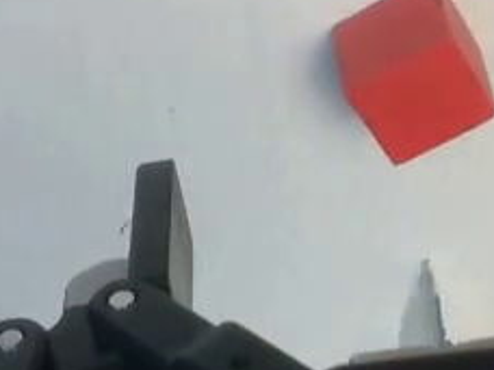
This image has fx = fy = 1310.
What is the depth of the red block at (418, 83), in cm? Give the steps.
Real span ≈ 6.6 cm
Edge pixels: (375, 4), (448, 139)
Apparent span = √((448 - 375)² + (139 - 4)²) = 153 px
Distance from the camera = focal length × real span / apparent span = 1310 × 6.6 / 153 = 56.5 cm
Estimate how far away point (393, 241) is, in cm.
67.0
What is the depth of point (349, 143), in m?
0.624
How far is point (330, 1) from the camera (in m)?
0.567
